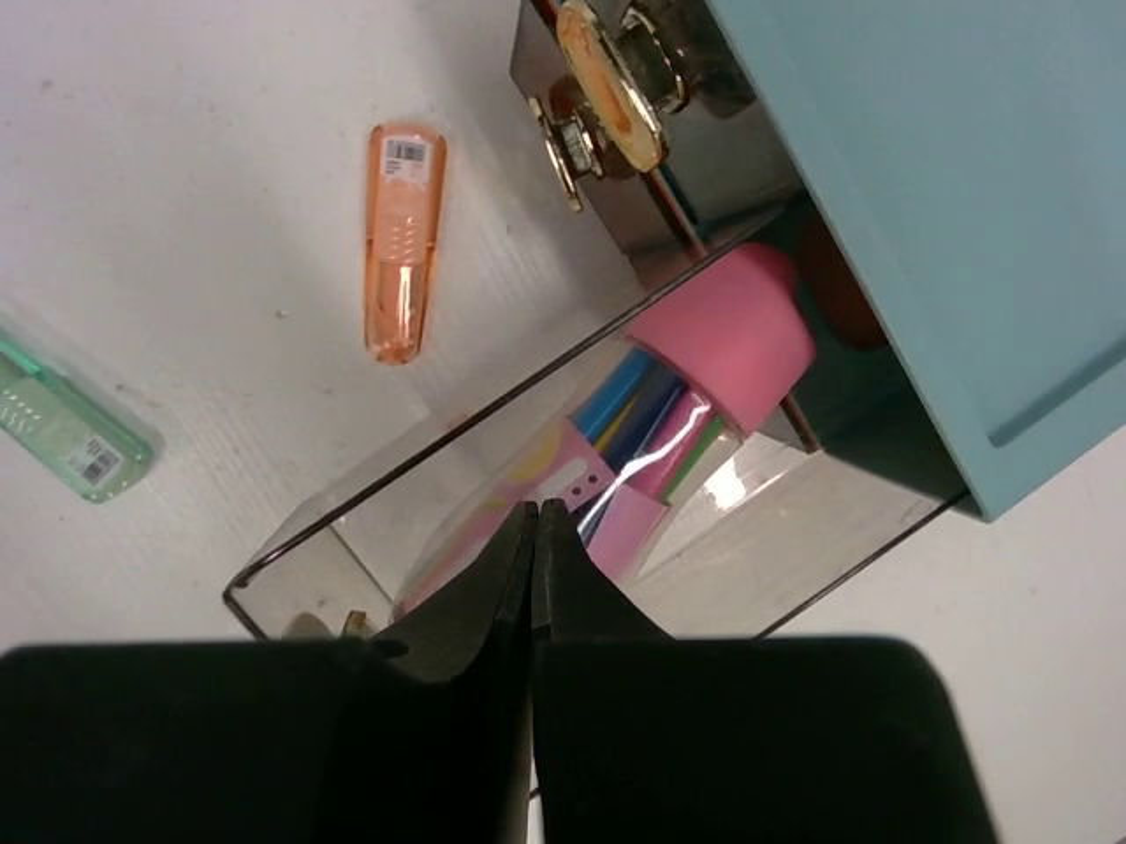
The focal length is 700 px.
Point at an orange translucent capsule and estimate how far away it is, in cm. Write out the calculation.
Position in the image: (409, 150)
Edges: (398, 363), (409, 124)
Size in pixels = √((409 − 398)² + (363 − 124)²) = 239 px
Real size ≈ 8.4 cm
Distance from the camera = focal length × real size ÷ size in pixels = 700 × 8.4 ÷ 239 = 24.6 cm
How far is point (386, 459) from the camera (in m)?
0.272
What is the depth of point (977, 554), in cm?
32.2
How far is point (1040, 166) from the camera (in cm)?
13.9
